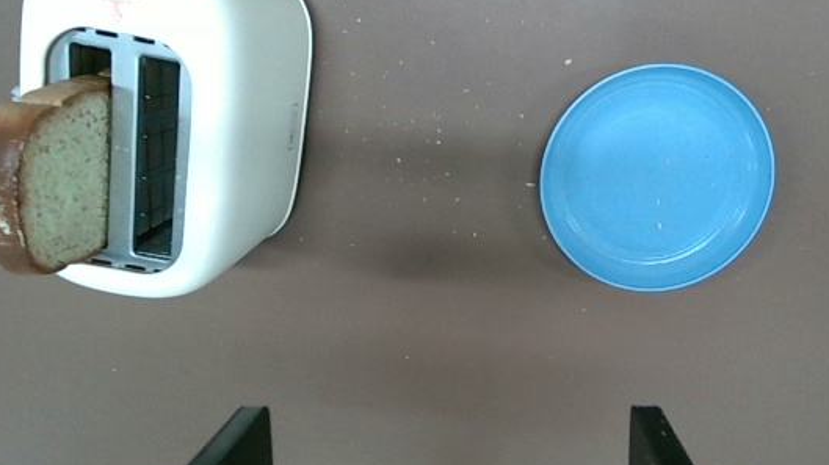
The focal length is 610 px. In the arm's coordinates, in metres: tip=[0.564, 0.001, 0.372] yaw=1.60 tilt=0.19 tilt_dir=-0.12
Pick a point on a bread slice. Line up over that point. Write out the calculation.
Bread slice: at (44, 140)
Spot straight below the gripper: (490, 141)
Offset right in the picture ≈ -0.229 m
Offset up in the picture ≈ 0.048 m
Picture right, in the arm's axes = (cos(yaw), sin(yaw)) = (cos(1.60), sin(1.60)) = (-0.029, 1.000)
Picture up, in the arm's axes = (-sin(yaw), cos(yaw)) = (-1.000, -0.029)
Move = offset right × picture right + offset up × picture up = -0.229 × (-0.029, 1.000) + 0.048 × (-1.000, -0.029) = (-0.041, -0.230) m
Goal = tip + move = (0.564, 0.001) + (-0.041, -0.230) = (0.523, -0.229) m
Length of the move = √((-0.041)² + (-0.230)²) = 0.234 m
Lined up before the move (within 0.02 m)? 0.234 ≥ 0.02, so no
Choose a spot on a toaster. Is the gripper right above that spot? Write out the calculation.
Toaster: at (201, 35)
Spot straight below the gripper: (490, 141)
Offset right in the picture ≈ -0.163 m
Offset up in the picture ≈ 0.098 m
Picture right, in the arm's axes = (cos(yaw), sin(yaw)) = (cos(1.60), sin(1.60)) = (-0.029, 1.000)
Picture up, in the arm's axes = (-sin(yaw), cos(yaw)) = (-1.000, -0.029)
Move = offset right × picture right + offset up × picture up = -0.163 × (-0.029, 1.000) + 0.098 × (-1.000, -0.029) = (-0.093, -0.166) m
Goal = tip + move = (0.564, 0.001) + (-0.093, -0.166) = (0.471, -0.165) m
Length of the move = √((-0.093)² + (-0.166)²) = 0.190 m
Lined up (within 0.02 m)? 0.190 ≥ 0.02, so no
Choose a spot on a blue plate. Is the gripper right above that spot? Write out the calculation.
Blue plate: at (658, 163)
Spot straight below the gripper: (490, 141)
Offset right in the picture ≈ 0.145 m
Offset up in the picture ≈ -0.022 m
Picture right, in the arm's axes = (cos(yaw), sin(yaw)) = (cos(1.60), sin(1.60)) = (-0.029, 1.000)
Picture up, in the arm's axes = (-sin(yaw), cos(yaw)) = (-1.000, -0.029)
Move = offset right × picture right + offset up × picture up = 0.145 × (-0.029, 1.000) + (-0.022) × (-1.000, -0.029) = (0.018, 0.146) m
Goal = tip + move = (0.564, 0.001) + (0.018, 0.146) = (0.582, 0.147) m
Length of the move = √(0.018² + 0.146²) = 0.147 m
Lined up (within 0.02 m)? 0.147 ≥ 0.02, so no
